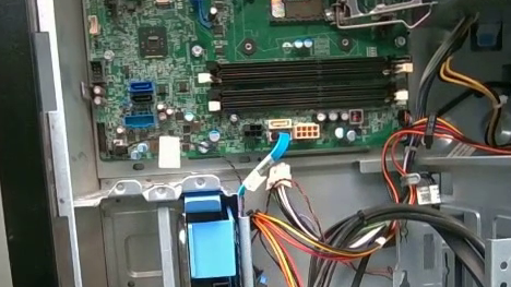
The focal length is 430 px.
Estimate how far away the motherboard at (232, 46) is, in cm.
33.9
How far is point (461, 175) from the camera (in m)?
0.289
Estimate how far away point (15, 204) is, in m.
0.181
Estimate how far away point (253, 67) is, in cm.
33.4
